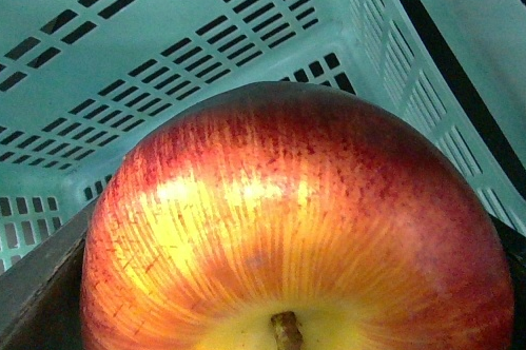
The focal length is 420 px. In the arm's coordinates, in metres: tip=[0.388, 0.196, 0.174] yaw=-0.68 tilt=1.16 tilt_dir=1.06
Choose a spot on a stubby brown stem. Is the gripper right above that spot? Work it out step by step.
Stubby brown stem: at (285, 336)
Where the gripper would land: (280, 207)
Offset right in the picture ≈ 0.006 m
Offset up in the picture ≈ -0.030 m
Picture right, in the arm's axes = (cos(yaw), sin(yaw)) = (cos(-0.68), sin(-0.68)) = (0.778, -0.629)
Picture up, in the arm's axes = (-sin(yaw), cos(yaw)) = (0.629, 0.778)
Move = offset right × picture right + offset up × picture up = 0.006 × (0.778, -0.629) + (-0.030) × (0.629, 0.778) = (-0.014, -0.027) m
Goal = tip + move = (0.388, 0.196) + (-0.014, -0.027) = (0.374, 0.169) m
Distance to move = √((-0.014)² + (-0.027)²) = 0.030 m
Lined up (within 0.02 m)? 0.030 ≥ 0.02, so no
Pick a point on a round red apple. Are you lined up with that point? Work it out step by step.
Round red apple: at (295, 247)
Where the gripper would land: (280, 207)
Offset right in the picture ≈ 0.011 m
Offset up in the picture ≈ -0.020 m
Picture right, in the arm's axes = (cos(yaw), sin(yaw)) = (cos(-0.68), sin(-0.68)) = (0.778, -0.629)
Picture up, in the arm's axes = (-sin(yaw), cos(yaw)) = (0.629, 0.778)
Move = offset right × picture right + offset up × picture up = 0.011 × (0.778, -0.629) + (-0.020) × (0.629, 0.778) = (-0.004, -0.022) m
Goal = tip + move = (0.388, 0.196) + (-0.004, -0.022) = (0.384, 0.174) m
Distance to move = √((-0.004)² + (-0.022)²) = 0.022 m
Lined up (within 0.02 m)? 0.022 ≥ 0.02, so no
